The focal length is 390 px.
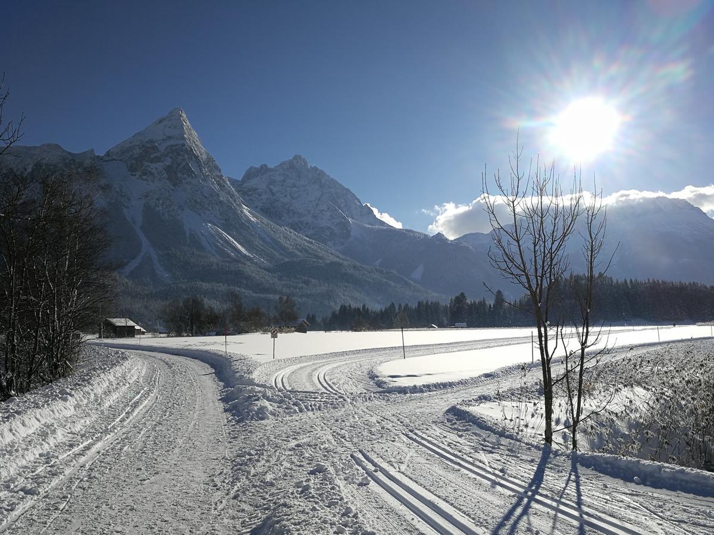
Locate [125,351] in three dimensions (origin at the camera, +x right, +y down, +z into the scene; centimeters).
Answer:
(-2091, 754, 3509)

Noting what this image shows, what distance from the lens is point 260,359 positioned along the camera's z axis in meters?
23.0

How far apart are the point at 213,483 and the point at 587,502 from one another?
5.08 metres

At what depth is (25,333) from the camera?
522 inches

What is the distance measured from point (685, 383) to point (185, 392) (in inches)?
682

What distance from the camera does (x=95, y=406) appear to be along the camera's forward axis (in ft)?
35.0

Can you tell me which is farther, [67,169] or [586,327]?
[67,169]

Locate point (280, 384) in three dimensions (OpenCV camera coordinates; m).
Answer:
(-2.88, 4.43, 14.66)

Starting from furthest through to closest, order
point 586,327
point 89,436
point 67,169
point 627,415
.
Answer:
point 67,169 → point 627,415 → point 89,436 → point 586,327

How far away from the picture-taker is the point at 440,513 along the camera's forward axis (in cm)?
454

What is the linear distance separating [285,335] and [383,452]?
5131 cm

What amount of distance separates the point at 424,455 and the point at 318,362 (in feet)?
52.9

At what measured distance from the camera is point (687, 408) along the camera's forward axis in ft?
33.8

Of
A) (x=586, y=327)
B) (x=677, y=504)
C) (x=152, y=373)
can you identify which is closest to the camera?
(x=677, y=504)

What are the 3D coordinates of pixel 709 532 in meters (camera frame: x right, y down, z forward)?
(3.53, 2.66, 3.90)

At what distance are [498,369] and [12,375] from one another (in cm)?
1859

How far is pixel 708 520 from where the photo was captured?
414cm

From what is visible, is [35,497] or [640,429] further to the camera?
[640,429]

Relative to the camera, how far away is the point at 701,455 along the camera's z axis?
7.89 meters

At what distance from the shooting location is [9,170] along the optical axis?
35.9ft

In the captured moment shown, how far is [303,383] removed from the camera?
15117mm

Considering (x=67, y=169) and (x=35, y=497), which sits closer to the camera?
(x=35, y=497)

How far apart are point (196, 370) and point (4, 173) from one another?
41.6 feet
